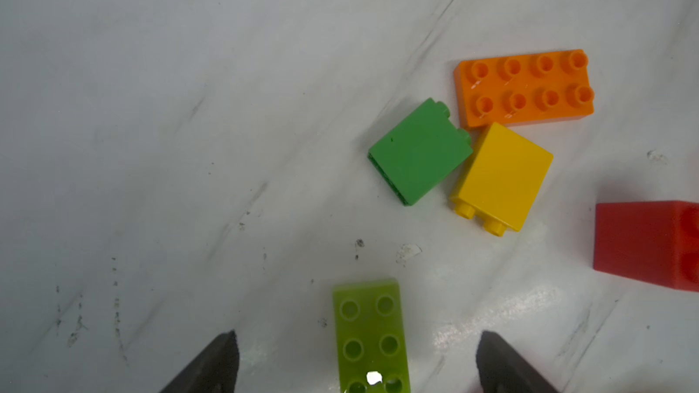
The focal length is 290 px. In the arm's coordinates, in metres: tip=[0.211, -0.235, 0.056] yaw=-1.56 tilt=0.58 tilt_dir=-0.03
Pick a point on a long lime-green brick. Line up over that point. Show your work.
Long lime-green brick: pixel (373, 365)
Going straight down, the gripper lands at: (357, 314)
Error right in the image ≈ 0.008 m
Error up in the image ≈ -0.021 m
Image right, in the arm's axes = (cos(yaw), sin(yaw)) = (cos(-1.56), sin(-1.56)) = (0.011, -1.000)
Image up, in the arm's axes = (-sin(yaw), cos(yaw)) = (1.000, 0.011)
Move = error right * image right + error up * image up = 0.008 * (0.011, -1.000) + (-0.021) * (1.000, 0.011) = (-0.021, -0.008) m
New position = tip + move = (0.211, -0.235) + (-0.021, -0.008) = (0.190, -0.243) m
Distance to move = sqrt((-0.021)^2 + (-0.008)^2) = 0.022 m
Already lined up (within 0.02 m)? 0.022 >= 0.02, so no
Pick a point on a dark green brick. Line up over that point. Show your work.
Dark green brick: pixel (421, 151)
Going straight down, the gripper lands at: (357, 314)
Error right in the image ≈ 0.030 m
Error up in the image ≈ 0.069 m
Image right, in the arm's axes = (cos(yaw), sin(yaw)) = (cos(-1.56), sin(-1.56)) = (0.011, -1.000)
Image up, in the arm's axes = (-sin(yaw), cos(yaw)) = (1.000, 0.011)
Move = error right * image right + error up * image up = 0.030 * (0.011, -1.000) + 0.069 * (1.000, 0.011) = (0.069, -0.029) m
New position = tip + move = (0.211, -0.235) + (0.069, -0.029) = (0.280, -0.264) m
Distance to move = sqrt(0.069^2 + (-0.029)^2) = 0.075 m
Already lined up (within 0.02 m)? 0.075 >= 0.02, so no
